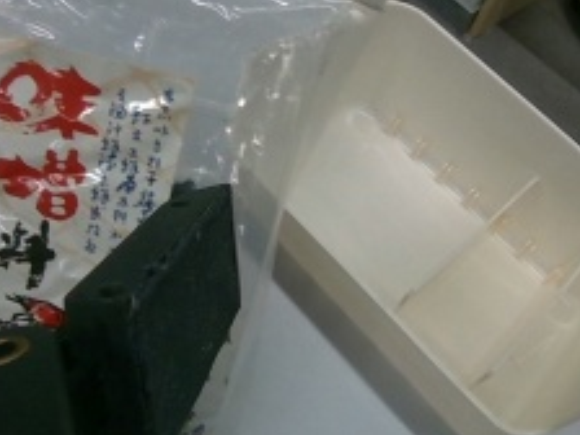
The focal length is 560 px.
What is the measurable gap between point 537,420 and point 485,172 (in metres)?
0.154

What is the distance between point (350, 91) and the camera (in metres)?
0.384

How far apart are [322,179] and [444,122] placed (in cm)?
8.8

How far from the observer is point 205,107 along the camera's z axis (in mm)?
196

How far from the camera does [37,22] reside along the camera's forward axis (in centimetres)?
18.7

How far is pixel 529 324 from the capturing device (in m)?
0.328

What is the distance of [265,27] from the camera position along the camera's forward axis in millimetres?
194

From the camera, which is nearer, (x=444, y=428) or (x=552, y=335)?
(x=444, y=428)

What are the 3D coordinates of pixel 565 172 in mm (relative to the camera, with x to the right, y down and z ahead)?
(159, -26, 303)

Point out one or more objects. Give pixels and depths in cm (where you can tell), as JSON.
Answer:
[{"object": "bin", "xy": [516, 415]}, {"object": "bag", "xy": [9, 89], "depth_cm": 18.8}]

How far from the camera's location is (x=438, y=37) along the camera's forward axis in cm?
32.9

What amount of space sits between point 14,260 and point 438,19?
5.007ft

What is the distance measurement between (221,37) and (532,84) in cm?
144.5

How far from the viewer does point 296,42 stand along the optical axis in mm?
195

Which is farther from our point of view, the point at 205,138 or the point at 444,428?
the point at 444,428

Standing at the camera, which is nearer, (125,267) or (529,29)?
(125,267)

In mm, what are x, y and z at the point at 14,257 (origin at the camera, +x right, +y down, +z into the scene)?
(-87, 12, 199)

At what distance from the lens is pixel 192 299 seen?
3.19 inches
